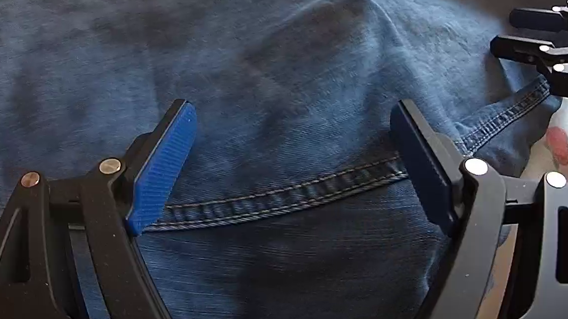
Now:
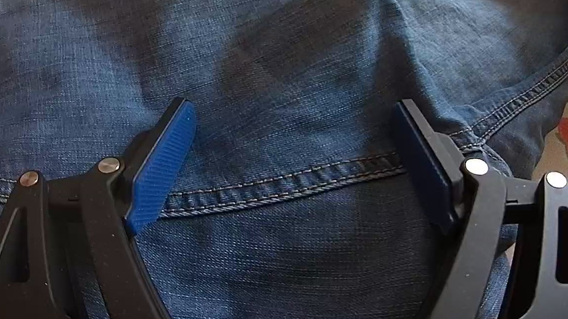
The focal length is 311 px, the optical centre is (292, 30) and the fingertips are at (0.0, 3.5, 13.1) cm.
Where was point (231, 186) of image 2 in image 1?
[244, 197]
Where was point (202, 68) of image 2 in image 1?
[213, 85]
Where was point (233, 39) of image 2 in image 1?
[242, 56]
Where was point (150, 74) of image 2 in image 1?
[167, 97]
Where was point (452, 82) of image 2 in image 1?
[442, 100]
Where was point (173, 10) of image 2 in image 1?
[188, 46]
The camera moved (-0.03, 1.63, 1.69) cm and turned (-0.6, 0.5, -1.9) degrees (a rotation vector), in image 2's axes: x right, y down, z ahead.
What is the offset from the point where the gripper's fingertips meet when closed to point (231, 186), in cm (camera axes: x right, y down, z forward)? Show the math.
Match in image 1: (244, 197)
Lens distortion: too large to triangulate
Depth ~ 9.8 cm
Right of the camera ~ -2.1 cm
Down from the camera ~ 5.6 cm
From the fingertips = (right, down, depth) - fingertips = (-2.1, 5.6, 9.8) - (0.0, 3.5, 13.1) = (-2.1, 2.1, -3.3) cm
Would the fingertips close on that exact spot? maybe
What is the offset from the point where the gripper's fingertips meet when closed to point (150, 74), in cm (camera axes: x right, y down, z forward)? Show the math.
Match in image 1: (167, 97)
Lens distortion: too large to triangulate
Depth ~ 12.1 cm
Right of the camera ~ -6.0 cm
Down from the camera ~ 1.9 cm
From the fingertips = (right, down, depth) - fingertips = (-6.0, 1.9, 12.1) - (0.0, 3.5, 13.1) = (-6.0, -1.6, -1.0) cm
Would the fingertips close on that exact spot? no
